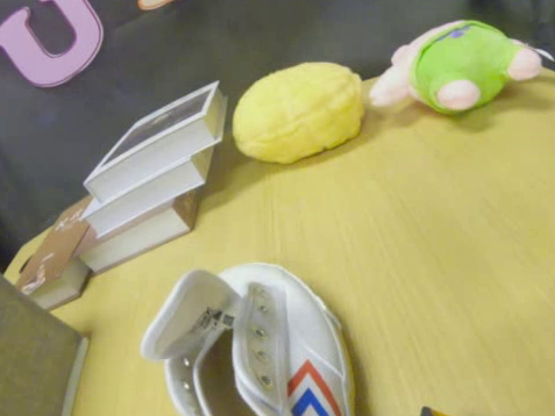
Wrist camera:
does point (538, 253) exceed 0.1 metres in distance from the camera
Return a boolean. true
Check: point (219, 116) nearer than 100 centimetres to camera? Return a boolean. true
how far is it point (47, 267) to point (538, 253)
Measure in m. About 0.607 metres apart.
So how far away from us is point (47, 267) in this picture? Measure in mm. About 503 millimetres from the camera.
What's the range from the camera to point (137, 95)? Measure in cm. Depth: 87.3 centimetres.
